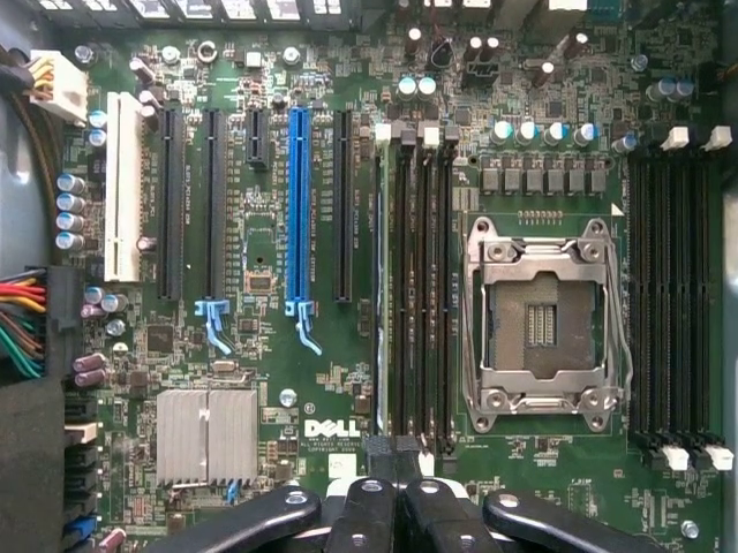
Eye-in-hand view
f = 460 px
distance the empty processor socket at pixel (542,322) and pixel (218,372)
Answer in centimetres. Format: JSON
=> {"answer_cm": 15.9}
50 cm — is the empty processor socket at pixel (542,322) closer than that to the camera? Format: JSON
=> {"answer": true}
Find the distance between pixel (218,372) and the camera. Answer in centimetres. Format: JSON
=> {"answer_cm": 21.9}
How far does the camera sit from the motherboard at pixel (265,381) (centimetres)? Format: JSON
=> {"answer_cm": 21.9}
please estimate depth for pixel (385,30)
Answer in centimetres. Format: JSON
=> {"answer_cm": 22.3}
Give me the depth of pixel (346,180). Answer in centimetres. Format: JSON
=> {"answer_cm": 21.7}
